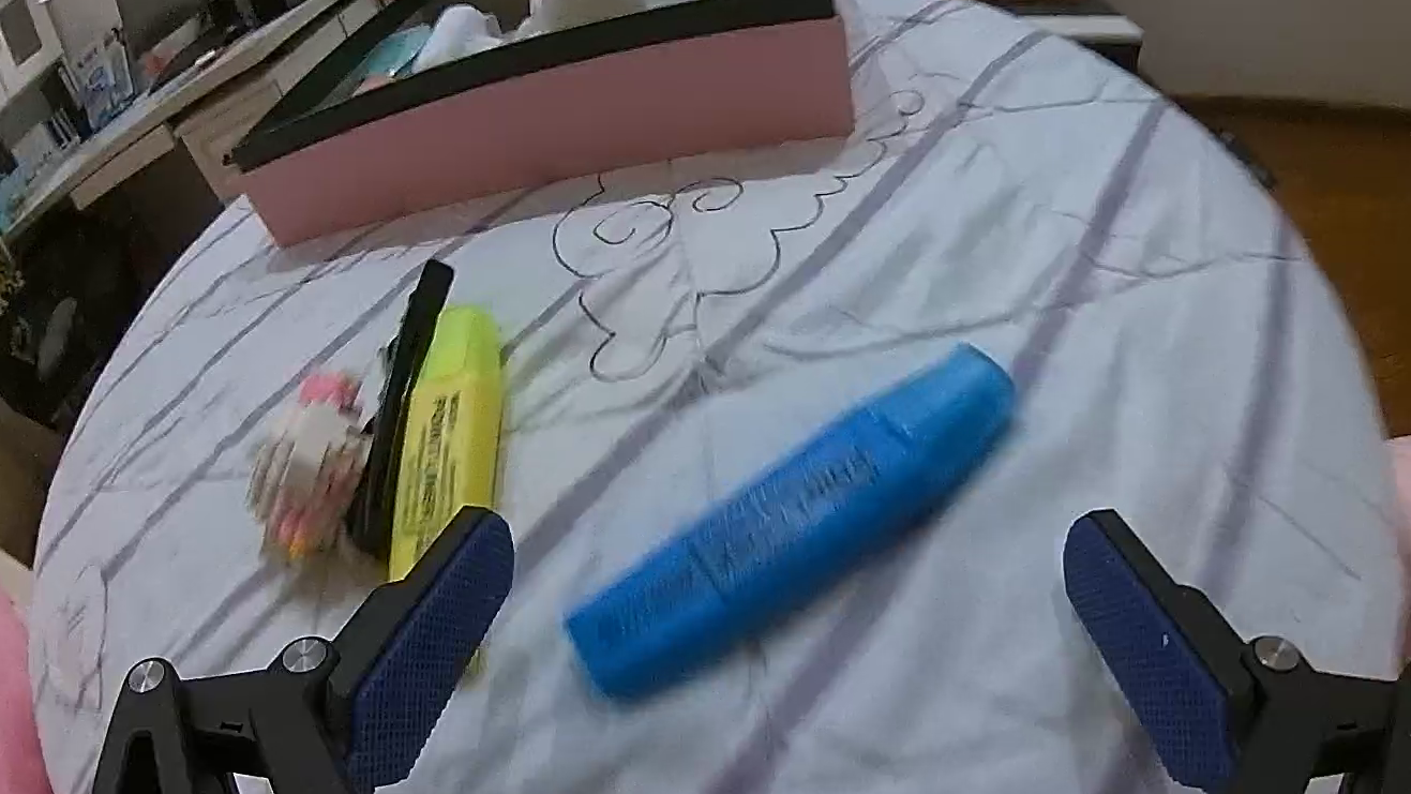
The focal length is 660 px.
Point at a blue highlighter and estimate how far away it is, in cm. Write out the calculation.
Location: (797, 515)
Opposite edges: (759, 474), (837, 583)
Apparent size = sqrt((837 - 759)^2 + (583 - 474)^2) = 134 px
Physical size: about 2.6 cm
Distance = focal length * physical size / apparent size = 660 * 2.6 / 134 = 12.8 cm
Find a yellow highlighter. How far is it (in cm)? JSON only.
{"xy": [448, 424], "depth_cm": 14.6}
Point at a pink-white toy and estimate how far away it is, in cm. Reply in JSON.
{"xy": [303, 462], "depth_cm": 11.8}
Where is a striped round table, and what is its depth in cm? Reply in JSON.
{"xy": [1011, 258], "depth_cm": 17.1}
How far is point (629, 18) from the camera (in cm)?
19.9
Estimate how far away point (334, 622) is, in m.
0.121
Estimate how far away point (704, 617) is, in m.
0.109
